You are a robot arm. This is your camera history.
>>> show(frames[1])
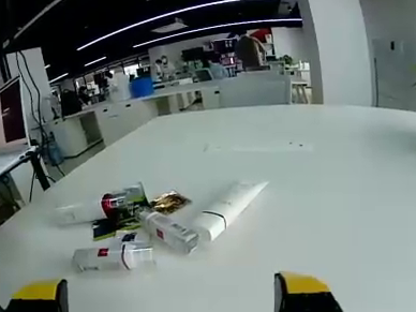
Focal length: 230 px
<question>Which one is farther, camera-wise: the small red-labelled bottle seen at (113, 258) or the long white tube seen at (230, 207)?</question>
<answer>long white tube</answer>
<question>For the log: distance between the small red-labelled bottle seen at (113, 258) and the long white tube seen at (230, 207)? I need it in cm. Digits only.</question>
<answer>18.2</answer>
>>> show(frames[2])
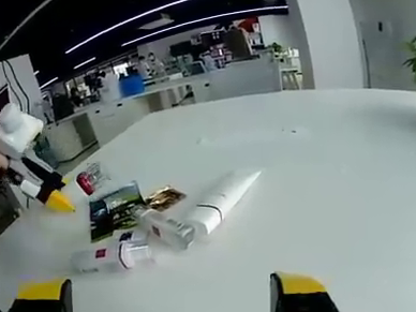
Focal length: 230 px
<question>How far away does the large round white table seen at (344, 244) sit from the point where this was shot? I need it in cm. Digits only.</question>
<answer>22.6</answer>
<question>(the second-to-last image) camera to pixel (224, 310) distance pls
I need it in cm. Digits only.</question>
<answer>19.5</answer>
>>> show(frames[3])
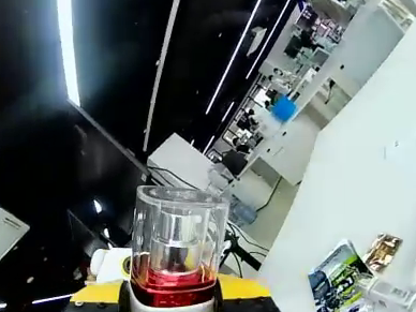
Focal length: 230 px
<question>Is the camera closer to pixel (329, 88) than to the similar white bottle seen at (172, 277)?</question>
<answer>No.</answer>
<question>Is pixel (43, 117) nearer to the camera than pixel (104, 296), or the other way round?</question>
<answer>pixel (104, 296)</answer>
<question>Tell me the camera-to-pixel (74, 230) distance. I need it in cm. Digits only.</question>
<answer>133.7</answer>
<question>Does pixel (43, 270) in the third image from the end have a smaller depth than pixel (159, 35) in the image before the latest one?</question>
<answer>Yes.</answer>
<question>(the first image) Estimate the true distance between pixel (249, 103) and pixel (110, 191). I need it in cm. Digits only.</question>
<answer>99.9</answer>
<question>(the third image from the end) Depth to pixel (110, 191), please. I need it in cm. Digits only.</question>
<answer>48.6</answer>
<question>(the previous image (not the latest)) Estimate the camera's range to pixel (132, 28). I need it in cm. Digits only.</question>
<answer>477.2</answer>
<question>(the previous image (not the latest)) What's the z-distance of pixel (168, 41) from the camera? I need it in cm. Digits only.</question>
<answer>507.6</answer>
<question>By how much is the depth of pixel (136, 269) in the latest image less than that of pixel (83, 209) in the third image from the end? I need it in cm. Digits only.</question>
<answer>27.8</answer>
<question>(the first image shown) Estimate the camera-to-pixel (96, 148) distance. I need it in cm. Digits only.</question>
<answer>348.4</answer>
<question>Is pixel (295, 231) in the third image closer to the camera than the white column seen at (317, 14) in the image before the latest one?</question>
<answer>Yes.</answer>
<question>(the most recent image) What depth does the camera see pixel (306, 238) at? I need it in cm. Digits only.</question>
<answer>53.6</answer>
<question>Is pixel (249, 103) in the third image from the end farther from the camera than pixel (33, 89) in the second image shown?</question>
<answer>No.</answer>
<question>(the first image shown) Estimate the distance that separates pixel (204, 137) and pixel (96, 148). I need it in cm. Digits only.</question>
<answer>331.1</answer>
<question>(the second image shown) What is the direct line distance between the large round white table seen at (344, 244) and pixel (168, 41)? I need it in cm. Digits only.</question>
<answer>580.0</answer>
